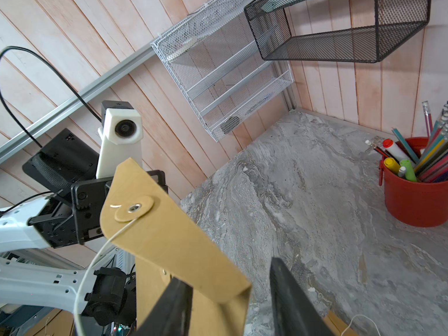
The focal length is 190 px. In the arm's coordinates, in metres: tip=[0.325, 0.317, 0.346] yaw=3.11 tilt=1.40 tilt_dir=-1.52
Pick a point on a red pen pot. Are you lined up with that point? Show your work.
Red pen pot: at (420, 203)
Going straight down, the gripper lands at: (234, 270)
Offset right in the image ≈ 0.197 m
Offset up in the image ≈ 0.163 m
Image right, in the arm's axes = (cos(yaw), sin(yaw)) = (cos(3.11), sin(3.11)) = (-1.000, 0.032)
Image up, in the arm's axes = (-sin(yaw), cos(yaw)) = (-0.032, -1.000)
Move = offset right × image right + offset up × image up = 0.197 × (-1.000, 0.032) + 0.163 × (-0.032, -1.000) = (-0.202, -0.157) m
Target = tip + move = (0.325, 0.317) + (-0.202, -0.157) = (0.123, 0.160) m
Length of the move = √((-0.202)² + (-0.157)²) = 0.256 m
Lined up (within 0.02 m)? 0.256 ≥ 0.02, so no
